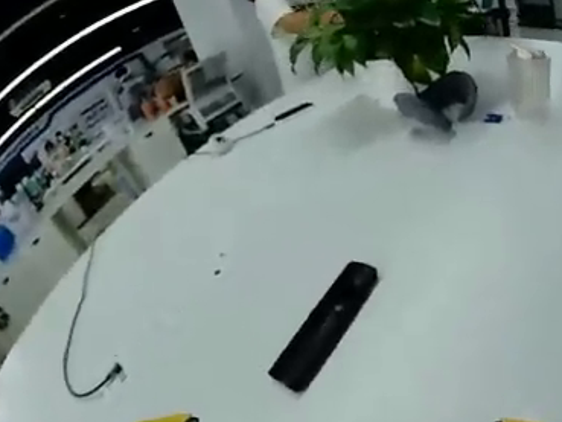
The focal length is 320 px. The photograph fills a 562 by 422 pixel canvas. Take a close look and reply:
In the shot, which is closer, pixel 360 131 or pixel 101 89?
pixel 360 131

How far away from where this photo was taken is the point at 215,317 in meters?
0.378

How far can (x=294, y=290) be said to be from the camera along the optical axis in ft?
1.177

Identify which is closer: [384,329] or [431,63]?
[384,329]

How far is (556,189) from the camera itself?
0.302 m

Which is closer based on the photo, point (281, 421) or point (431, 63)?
point (281, 421)

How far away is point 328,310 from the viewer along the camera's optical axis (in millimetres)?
305

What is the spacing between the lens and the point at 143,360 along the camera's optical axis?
1.226 feet

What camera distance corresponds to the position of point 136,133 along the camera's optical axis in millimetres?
2400

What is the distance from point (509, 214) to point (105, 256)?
0.807m

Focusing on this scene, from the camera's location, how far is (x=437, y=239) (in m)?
0.326

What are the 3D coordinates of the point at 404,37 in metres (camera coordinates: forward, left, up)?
(0.495, -0.201, 0.325)

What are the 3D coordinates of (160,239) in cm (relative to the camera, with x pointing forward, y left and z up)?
(61.6, 24.4, -5.0)

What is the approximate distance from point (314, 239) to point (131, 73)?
15.979 feet

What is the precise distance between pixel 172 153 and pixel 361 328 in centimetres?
247.1

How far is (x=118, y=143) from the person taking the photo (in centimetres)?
242.4

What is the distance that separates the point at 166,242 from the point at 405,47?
1.869ft

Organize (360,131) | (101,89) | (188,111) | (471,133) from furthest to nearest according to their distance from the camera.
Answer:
(101,89) → (188,111) → (360,131) → (471,133)

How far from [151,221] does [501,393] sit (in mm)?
728

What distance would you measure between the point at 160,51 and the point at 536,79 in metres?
5.039

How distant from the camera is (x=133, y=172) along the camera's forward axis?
8.321 ft

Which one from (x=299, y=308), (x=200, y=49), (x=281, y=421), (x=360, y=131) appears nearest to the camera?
(x=281, y=421)

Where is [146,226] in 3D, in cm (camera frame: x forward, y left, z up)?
(70.7, 31.4, -2.5)
